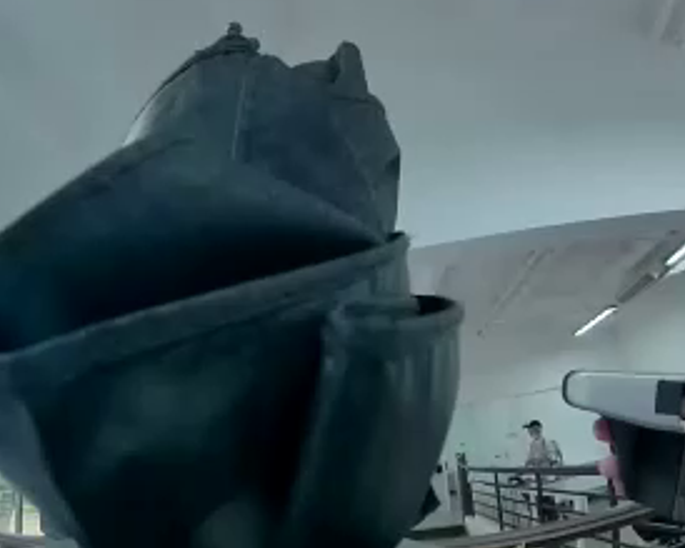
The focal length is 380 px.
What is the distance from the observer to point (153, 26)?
1.931 m

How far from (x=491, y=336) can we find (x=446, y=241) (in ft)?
22.167

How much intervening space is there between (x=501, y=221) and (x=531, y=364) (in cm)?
681.0

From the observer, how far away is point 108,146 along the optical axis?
237.0cm

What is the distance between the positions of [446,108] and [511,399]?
6734 mm

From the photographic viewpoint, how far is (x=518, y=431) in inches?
281.01

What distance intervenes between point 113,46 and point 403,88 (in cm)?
174.4

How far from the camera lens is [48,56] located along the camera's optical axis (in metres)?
1.732

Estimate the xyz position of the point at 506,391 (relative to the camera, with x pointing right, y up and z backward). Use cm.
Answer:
(326.5, -213.0, -736.5)

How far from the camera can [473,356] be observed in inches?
301.79

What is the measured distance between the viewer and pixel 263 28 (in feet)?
7.236

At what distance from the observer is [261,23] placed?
7.141ft

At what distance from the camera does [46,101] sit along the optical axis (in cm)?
192.0

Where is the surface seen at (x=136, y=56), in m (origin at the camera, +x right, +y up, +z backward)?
(-1.148, 1.421, -2.022)

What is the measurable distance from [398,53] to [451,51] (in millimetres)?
344

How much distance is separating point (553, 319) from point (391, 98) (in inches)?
268.10

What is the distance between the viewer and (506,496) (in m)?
5.002

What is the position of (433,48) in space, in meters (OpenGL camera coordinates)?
(0.636, 1.414, -2.418)
